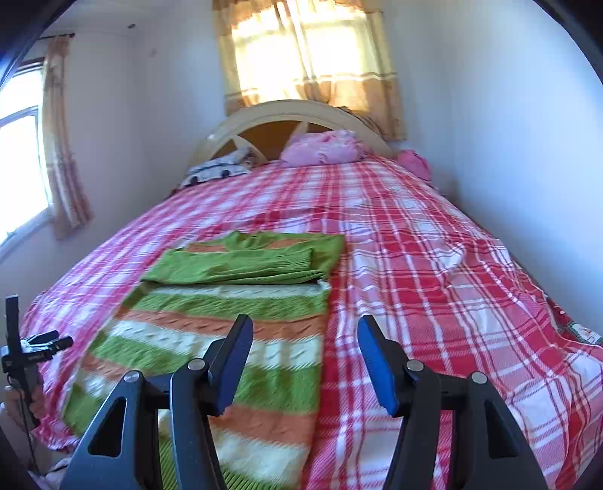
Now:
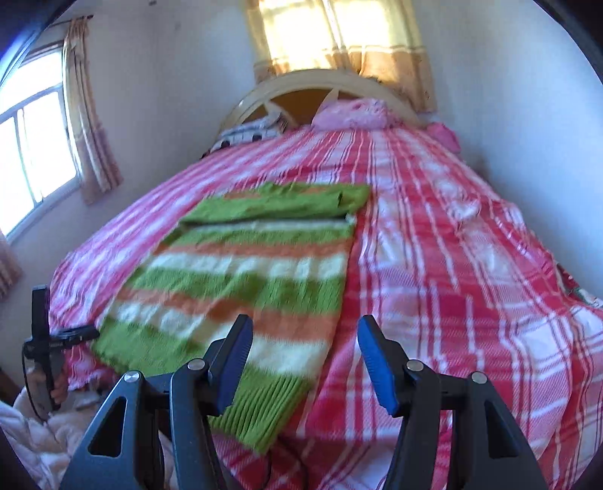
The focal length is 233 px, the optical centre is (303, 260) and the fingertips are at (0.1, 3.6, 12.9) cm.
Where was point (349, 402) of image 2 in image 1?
out of view
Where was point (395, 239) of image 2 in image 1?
[376, 308]
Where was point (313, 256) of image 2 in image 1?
[283, 336]
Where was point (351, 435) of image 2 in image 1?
out of view
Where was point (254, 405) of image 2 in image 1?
out of view
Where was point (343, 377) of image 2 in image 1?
[326, 479]
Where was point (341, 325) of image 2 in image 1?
[320, 424]
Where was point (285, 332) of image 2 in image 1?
[259, 430]
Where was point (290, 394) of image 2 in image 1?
out of view
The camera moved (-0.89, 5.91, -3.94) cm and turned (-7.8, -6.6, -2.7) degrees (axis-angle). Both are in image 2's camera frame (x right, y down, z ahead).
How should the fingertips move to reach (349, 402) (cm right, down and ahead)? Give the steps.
In image 1: out of view, so can't triangulate
Depth ≈ 16.7 cm
Right of the camera ≈ 3.9 cm
Down from the camera ≈ 12.0 cm
From the fingertips = (right, down, depth) - fingertips = (3.9, 12.0, 16.7) - (0.1, 3.6, 12.9) = (3.8, 8.4, 3.8) cm
Would closing now pinch that exact spot? no
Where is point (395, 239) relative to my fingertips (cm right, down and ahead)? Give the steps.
In image 1: (376, 308)
Lens distortion: too large to triangulate
Depth ≈ 31.6 cm
Right of the camera ≈ 13.3 cm
Down from the camera ≈ -3.0 cm
From the fingertips = (right, down, depth) - fingertips = (13.3, -3.0, 31.6) - (0.1, 3.6, 12.9) = (13.2, -6.6, 18.7) cm
Would closing now pinch that exact spot? no
